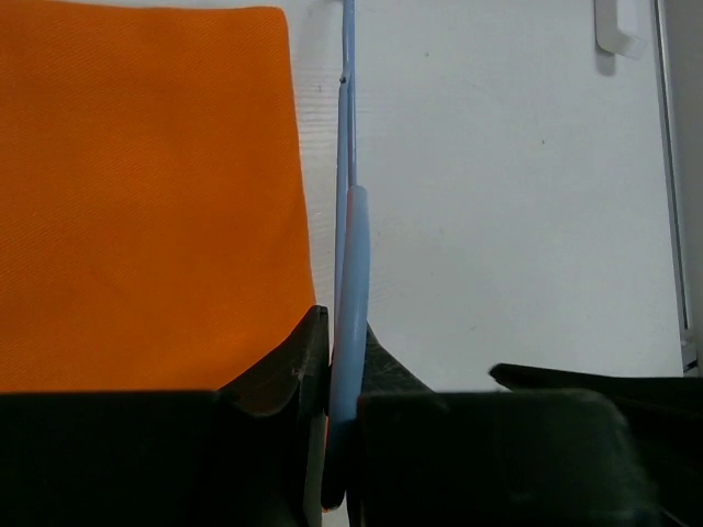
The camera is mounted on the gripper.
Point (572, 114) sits 36.4 centimetres from the camera.
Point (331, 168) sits 25.8 centimetres from the camera.
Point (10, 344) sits 17.6 centimetres from the camera.
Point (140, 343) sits 19.8 centimetres from the camera.
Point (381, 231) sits 27.6 centimetres from the camera.
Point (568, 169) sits 36.2 centimetres from the camera.
